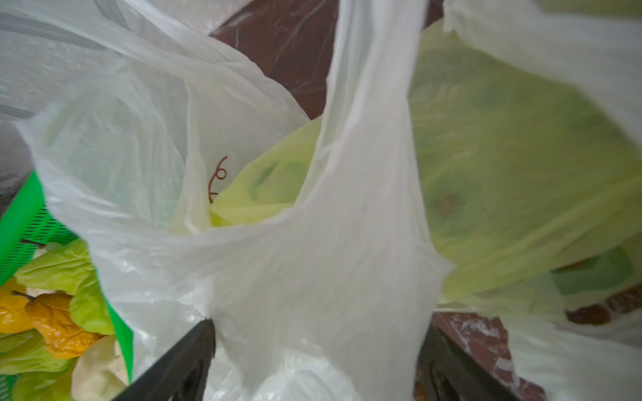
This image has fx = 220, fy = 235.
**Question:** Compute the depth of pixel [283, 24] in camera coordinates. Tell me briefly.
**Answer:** Pixel [283, 24] sits 23.3 cm from the camera.

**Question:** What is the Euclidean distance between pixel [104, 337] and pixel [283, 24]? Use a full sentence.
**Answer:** Taking depth into account, pixel [104, 337] and pixel [283, 24] are 38.1 cm apart.

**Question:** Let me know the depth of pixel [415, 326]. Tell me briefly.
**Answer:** The camera is separated from pixel [415, 326] by 9.1 cm.

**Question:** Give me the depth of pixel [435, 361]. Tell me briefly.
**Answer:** The depth at pixel [435, 361] is 8.1 cm.

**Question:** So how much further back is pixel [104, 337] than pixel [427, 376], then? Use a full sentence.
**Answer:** Behind pixel [427, 376], at a greater camera distance, sits pixel [104, 337], by 17.2 cm.

